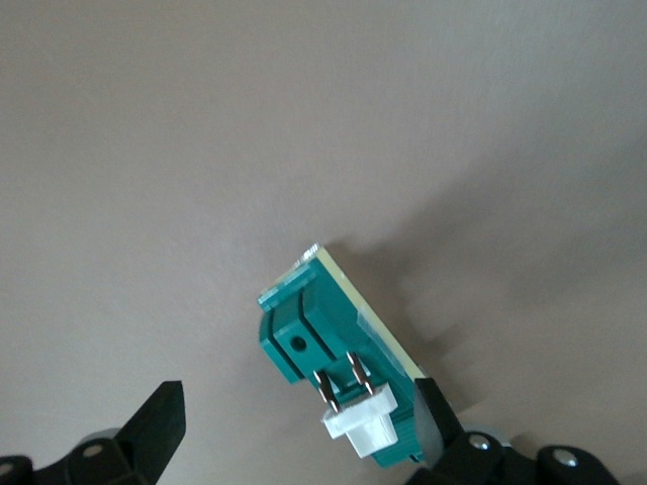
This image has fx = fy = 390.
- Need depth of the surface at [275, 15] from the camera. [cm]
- 20 centimetres.
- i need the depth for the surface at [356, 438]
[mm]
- 192 millimetres.
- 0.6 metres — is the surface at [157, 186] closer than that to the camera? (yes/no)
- Yes.
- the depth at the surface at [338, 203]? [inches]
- 9 inches.
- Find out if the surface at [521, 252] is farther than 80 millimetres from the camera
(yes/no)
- Yes.
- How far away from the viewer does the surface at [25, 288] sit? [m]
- 0.31 metres.
